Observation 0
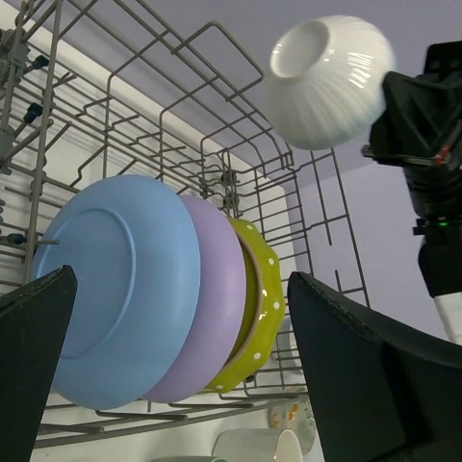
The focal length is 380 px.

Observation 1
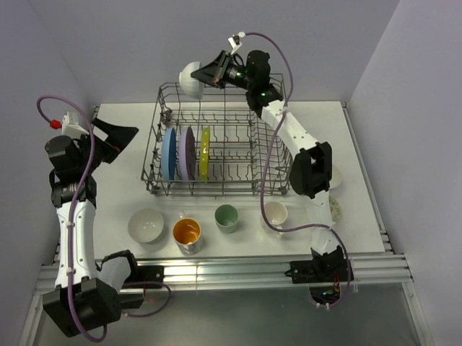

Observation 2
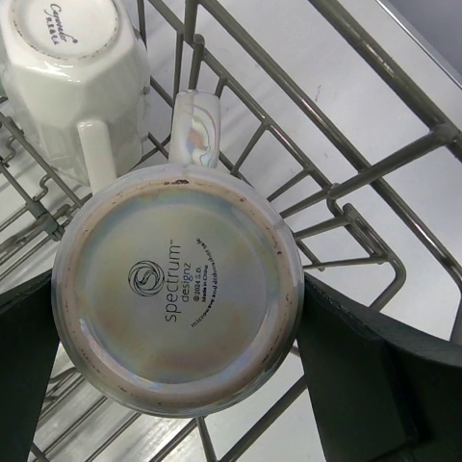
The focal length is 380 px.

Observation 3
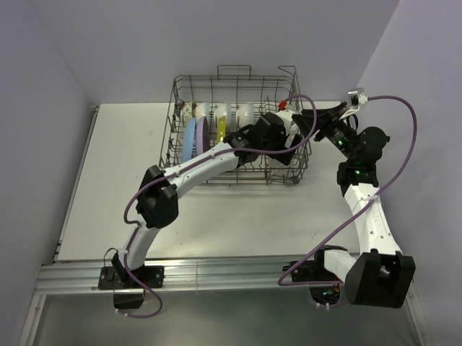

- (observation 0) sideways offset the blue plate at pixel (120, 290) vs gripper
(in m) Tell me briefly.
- Maybe 0.048 metres to the left.
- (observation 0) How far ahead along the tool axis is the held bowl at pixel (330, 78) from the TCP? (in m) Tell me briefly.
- The held bowl at pixel (330, 78): 0.201 metres.
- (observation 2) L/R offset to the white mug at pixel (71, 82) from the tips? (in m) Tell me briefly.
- Close to 0.052 metres to the left.
